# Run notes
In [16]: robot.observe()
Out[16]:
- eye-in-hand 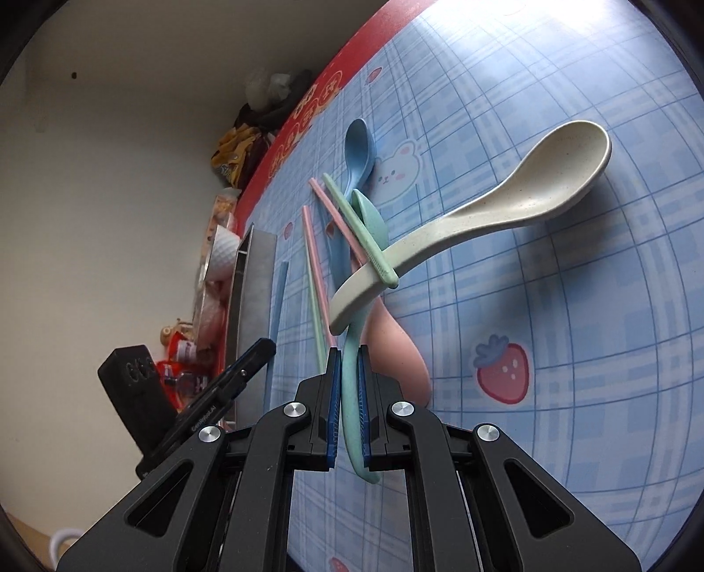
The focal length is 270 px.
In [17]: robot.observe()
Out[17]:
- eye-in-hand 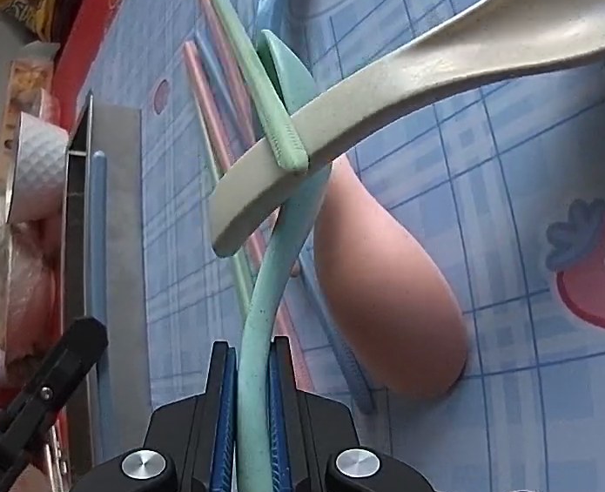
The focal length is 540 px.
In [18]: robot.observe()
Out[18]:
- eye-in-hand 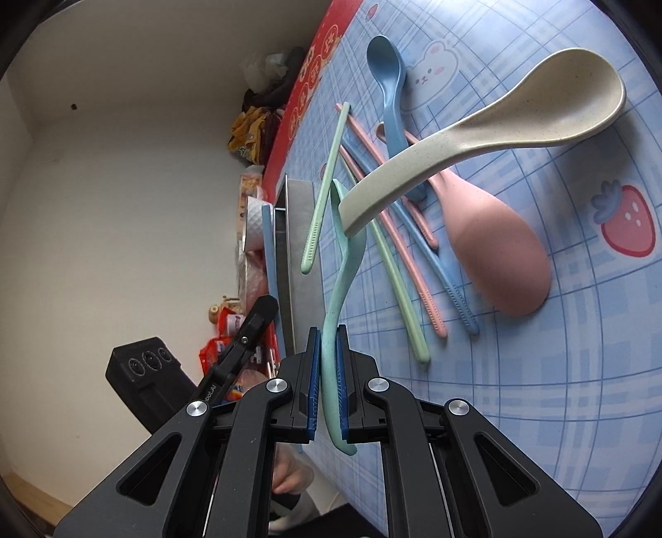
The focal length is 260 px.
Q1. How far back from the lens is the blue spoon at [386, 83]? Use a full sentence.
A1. The picture puts the blue spoon at [386, 83] at a depth of 14.9 cm.

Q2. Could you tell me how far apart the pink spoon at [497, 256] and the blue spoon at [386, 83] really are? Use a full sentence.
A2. The vector from the pink spoon at [497, 256] to the blue spoon at [386, 83] has a length of 15.5 cm.

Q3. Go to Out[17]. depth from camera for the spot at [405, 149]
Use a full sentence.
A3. The camera sees the spot at [405, 149] at a depth of 15.1 cm.

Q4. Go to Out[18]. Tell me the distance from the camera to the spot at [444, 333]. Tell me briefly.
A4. The spot at [444, 333] is at a depth of 12.3 cm.

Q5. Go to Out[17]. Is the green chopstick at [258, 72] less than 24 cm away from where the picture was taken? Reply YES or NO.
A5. YES

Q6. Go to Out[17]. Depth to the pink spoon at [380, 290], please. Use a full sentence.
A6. Seen from the camera, the pink spoon at [380, 290] lies at a depth of 13.1 cm.

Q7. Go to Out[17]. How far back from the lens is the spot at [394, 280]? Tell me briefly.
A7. The depth of the spot at [394, 280] is 12.9 cm.

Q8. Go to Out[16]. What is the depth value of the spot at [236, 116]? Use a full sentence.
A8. The z-distance from the camera to the spot at [236, 116] is 114.5 cm.

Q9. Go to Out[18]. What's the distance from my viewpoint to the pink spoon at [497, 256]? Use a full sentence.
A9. The range from the camera to the pink spoon at [497, 256] is 8.0 cm.

